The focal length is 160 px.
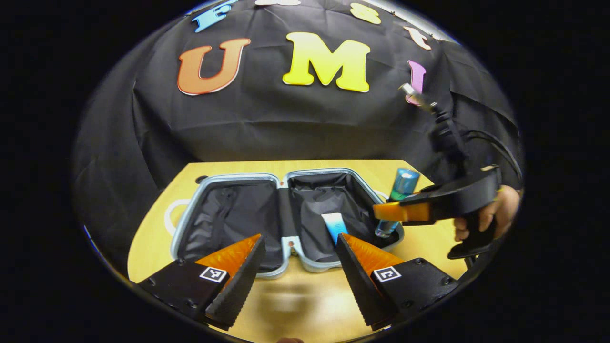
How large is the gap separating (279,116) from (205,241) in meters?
0.467

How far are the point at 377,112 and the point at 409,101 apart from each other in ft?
0.691

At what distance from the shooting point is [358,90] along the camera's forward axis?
45.9cm

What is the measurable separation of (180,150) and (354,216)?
69.2cm

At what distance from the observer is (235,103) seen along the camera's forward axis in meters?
0.428

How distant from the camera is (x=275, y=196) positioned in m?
0.331

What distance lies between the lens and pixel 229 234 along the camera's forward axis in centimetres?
23.6

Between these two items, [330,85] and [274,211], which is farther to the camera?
[330,85]

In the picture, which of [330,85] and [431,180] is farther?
[431,180]

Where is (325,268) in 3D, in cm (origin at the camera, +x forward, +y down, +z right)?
(19.2, 17.1, 3.3)

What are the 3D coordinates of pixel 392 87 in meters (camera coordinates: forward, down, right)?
(0.457, -0.409, 0.372)

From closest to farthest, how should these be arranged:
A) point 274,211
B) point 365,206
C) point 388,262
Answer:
point 388,262 → point 274,211 → point 365,206

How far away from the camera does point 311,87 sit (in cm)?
44.0

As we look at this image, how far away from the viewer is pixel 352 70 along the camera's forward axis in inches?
16.17

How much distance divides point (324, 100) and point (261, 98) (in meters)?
0.216

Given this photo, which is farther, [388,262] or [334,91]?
[334,91]

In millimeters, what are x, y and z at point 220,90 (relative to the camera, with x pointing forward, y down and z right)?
(389, -325, -290)

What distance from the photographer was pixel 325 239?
0.278m

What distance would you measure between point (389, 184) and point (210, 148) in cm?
70.0

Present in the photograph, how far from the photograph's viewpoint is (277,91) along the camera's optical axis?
0.432m

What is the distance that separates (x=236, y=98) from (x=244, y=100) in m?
0.033

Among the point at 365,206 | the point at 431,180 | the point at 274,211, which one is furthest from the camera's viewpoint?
the point at 431,180

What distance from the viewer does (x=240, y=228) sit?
25.2cm
